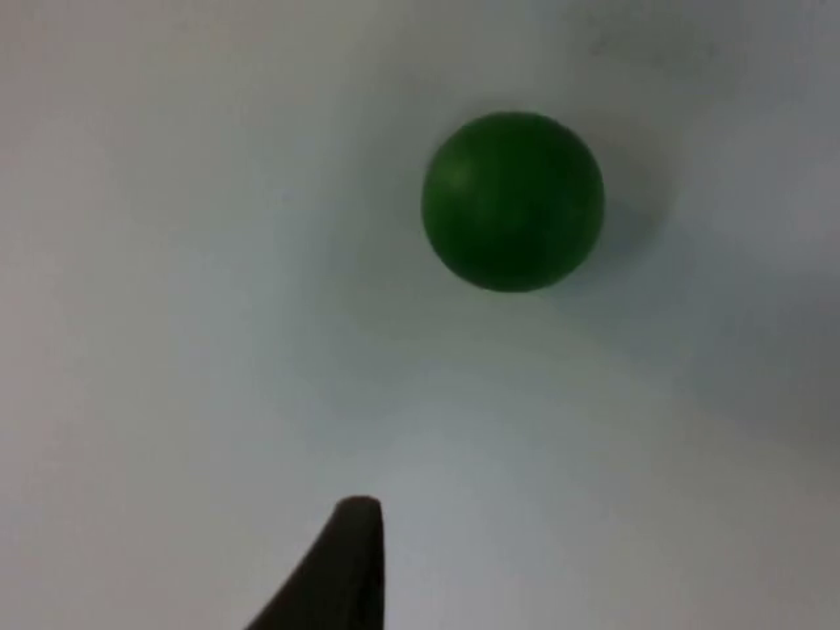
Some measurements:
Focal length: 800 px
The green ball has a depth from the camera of 18.7 cm.
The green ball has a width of 4.4 cm.
